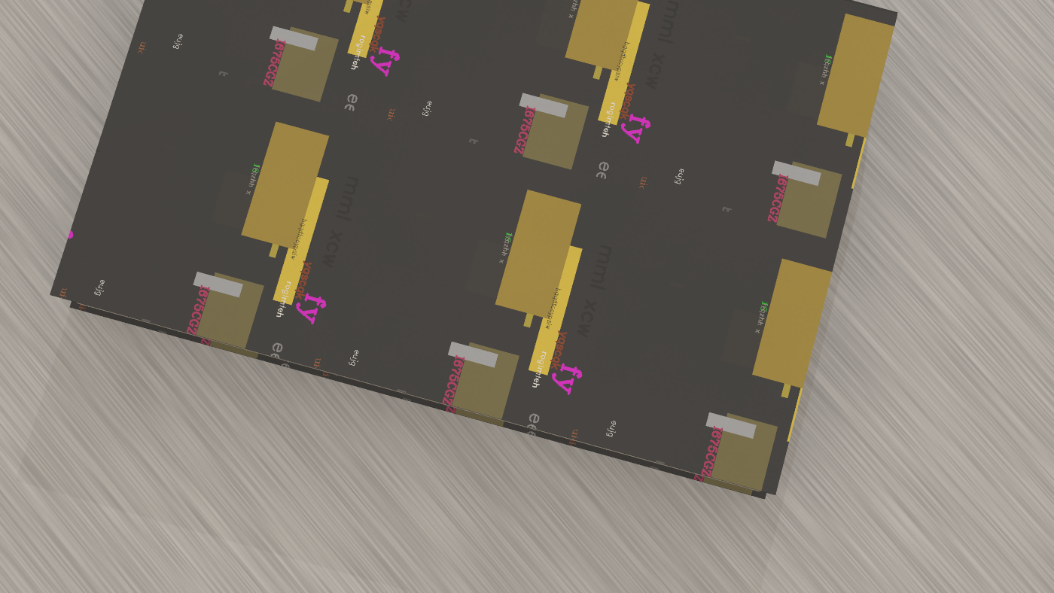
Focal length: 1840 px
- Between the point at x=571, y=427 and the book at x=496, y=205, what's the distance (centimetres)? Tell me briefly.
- approx 6.1cm
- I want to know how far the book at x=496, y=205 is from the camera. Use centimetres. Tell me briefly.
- 47.8cm from the camera.
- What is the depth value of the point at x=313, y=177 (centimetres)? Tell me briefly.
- 47.9cm or so.
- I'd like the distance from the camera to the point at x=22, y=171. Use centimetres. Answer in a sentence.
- It's 50.2cm away.
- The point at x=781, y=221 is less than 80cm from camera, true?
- yes
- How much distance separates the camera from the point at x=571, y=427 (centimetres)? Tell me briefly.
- 46.9cm from the camera.
